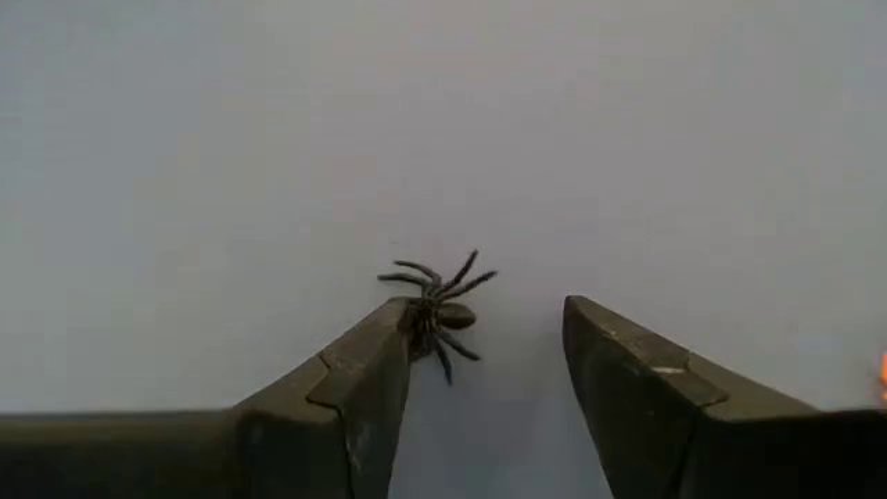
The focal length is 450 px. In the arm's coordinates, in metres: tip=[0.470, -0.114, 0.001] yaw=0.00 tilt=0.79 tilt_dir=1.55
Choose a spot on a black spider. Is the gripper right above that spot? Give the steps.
Black spider: at (437, 311)
Spot straight below the gripper: (484, 323)
Offset right in the image: about -0.011 m
Offset up in the image: about 0.003 m
Image right, in the arm's axes = (cos(yaw), sin(yaw)) = (cos(0.00), sin(0.00)) = (1.000, 0.000)
Image up, in the arm's axes = (-sin(yaw), cos(yaw)) = (0.000, 1.000)
Move = offset right * image right + offset up * image up = -0.011 * (1.000, 0.000) + 0.003 * (0.000, 1.000) = (-0.011, 0.003) m
New position = tip + move = (0.470, -0.114) + (-0.011, 0.003) = (0.459, -0.111) m
Distance to move = sqrt((-0.011)^2 + 0.003^2) = 0.011 m
Lined up (within 0.02 m)? 0.011 < 0.02, so yes
